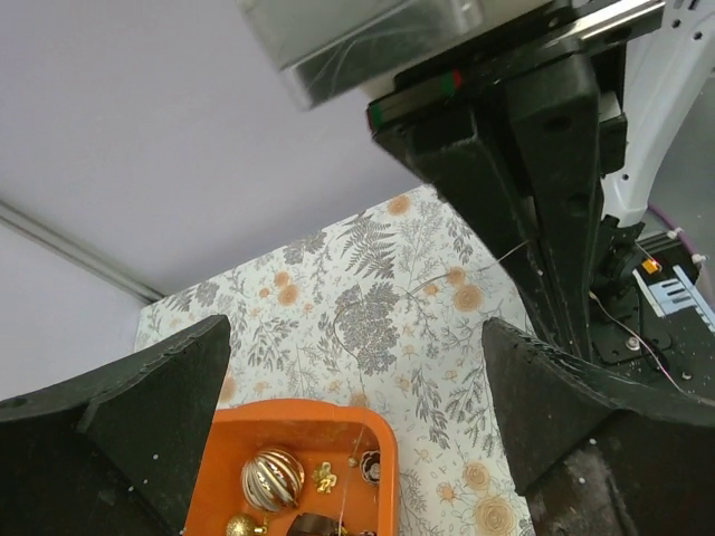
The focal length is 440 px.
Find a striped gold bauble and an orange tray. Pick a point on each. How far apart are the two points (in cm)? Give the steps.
Striped gold bauble: at (272, 477), depth: about 50.4 cm
Orange tray: at (318, 430), depth: about 50.2 cm
Gap in the image plane: about 7.9 cm
Depth gap = 50.4 - 50.2 = 0.2 cm
Distance = sqrt(gap in the image plane^2 + depth gap^2) = sqrt(7.9^2 + 0.2^2) = 7.9 cm
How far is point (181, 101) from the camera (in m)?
0.596
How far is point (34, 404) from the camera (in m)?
0.076
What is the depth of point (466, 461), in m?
0.487
